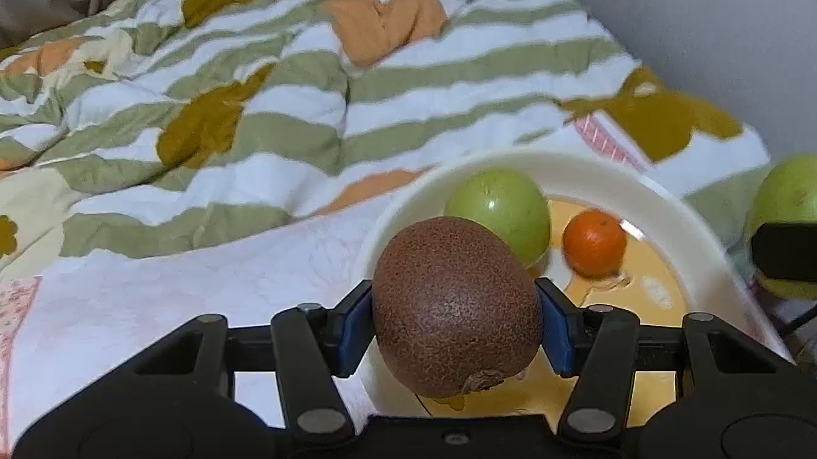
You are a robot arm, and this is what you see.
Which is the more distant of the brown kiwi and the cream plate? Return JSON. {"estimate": "cream plate"}
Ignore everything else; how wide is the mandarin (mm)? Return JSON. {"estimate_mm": 36}
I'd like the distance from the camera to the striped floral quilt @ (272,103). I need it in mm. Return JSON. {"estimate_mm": 561}
